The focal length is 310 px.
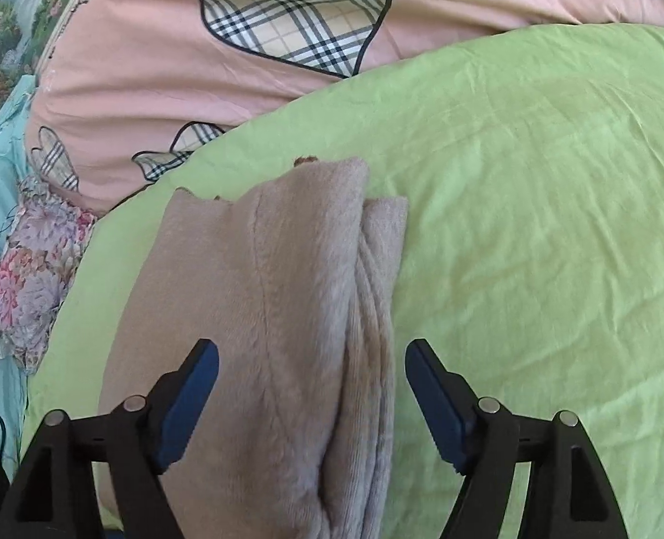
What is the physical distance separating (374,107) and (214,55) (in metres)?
0.198

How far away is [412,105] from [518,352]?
22.3 cm

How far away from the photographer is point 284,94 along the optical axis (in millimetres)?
322

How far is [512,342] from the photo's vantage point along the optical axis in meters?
0.131

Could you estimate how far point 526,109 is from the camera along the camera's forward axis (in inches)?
7.17

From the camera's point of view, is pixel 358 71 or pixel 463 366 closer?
pixel 463 366

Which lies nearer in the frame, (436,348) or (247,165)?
(436,348)

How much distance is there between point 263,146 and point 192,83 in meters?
0.136

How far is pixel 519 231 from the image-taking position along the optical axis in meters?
0.156

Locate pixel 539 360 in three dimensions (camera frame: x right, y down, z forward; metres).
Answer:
(0.102, 0.044, 0.119)

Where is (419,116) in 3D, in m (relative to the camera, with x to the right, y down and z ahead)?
(0.078, -0.133, 0.235)

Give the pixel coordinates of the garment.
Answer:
[274,312]

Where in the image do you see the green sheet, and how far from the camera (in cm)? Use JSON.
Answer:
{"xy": [537, 234], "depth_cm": 14.9}

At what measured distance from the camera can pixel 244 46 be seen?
26.4 centimetres

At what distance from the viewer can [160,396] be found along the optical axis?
74mm

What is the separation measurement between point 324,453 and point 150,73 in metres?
0.438

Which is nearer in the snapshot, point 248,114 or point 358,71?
point 358,71

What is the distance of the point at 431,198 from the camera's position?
199mm

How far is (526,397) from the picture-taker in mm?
113
